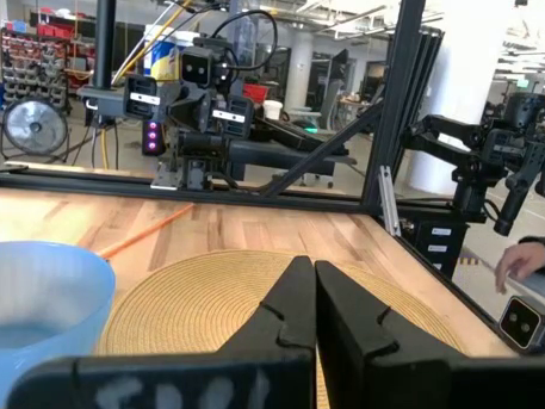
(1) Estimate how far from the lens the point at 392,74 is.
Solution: I'd estimate 69.4 cm.
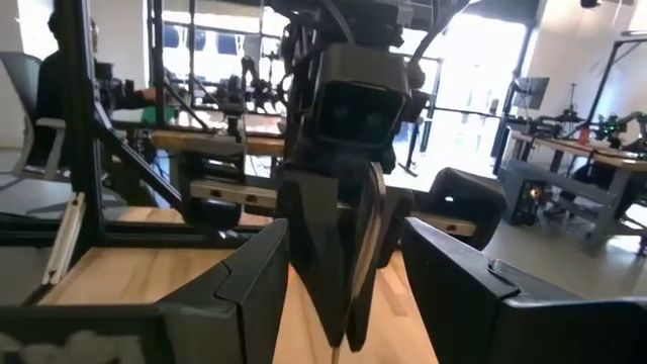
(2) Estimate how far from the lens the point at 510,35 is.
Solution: I'd estimate 418.6 cm.
